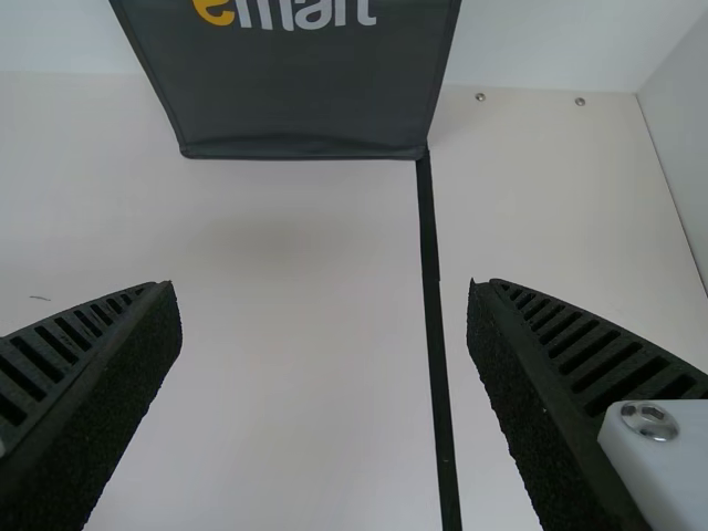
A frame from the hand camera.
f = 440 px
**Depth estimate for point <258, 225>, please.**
49.1 cm

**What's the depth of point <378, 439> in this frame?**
40.1 cm

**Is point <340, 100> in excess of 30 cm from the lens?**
yes

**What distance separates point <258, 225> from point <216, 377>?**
17.2 cm

